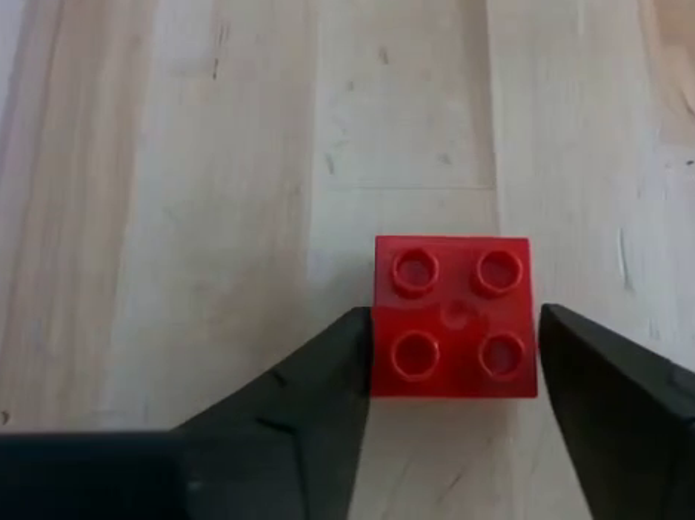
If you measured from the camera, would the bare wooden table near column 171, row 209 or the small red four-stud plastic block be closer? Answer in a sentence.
It's the small red four-stud plastic block.
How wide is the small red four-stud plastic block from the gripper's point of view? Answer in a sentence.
I'd estimate 30 mm.
